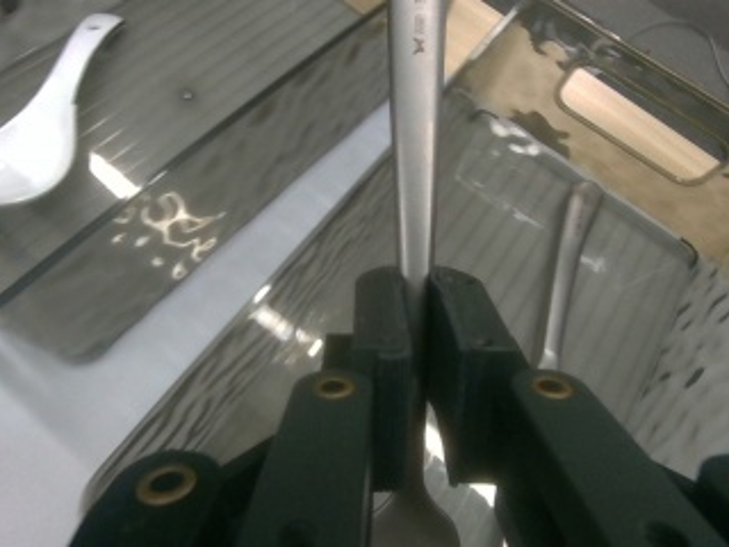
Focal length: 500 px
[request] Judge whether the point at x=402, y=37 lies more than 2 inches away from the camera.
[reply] Yes.
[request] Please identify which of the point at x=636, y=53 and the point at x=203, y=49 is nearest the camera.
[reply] The point at x=636, y=53.
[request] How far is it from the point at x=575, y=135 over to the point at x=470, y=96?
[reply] ~2.4 inches.
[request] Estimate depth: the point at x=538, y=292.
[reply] ~9.7 inches.
